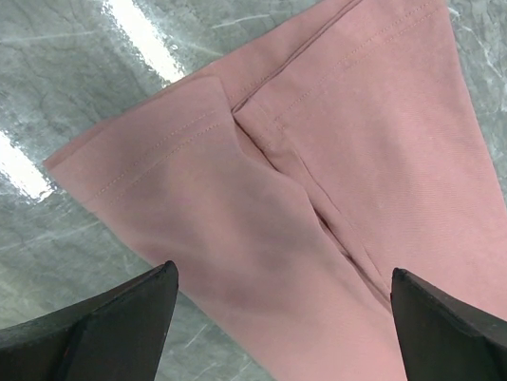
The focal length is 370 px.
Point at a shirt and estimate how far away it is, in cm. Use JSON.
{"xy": [309, 200], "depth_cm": 23.8}
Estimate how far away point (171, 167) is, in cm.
19.9
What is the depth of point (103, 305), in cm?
9.8
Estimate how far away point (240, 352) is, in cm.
25.6
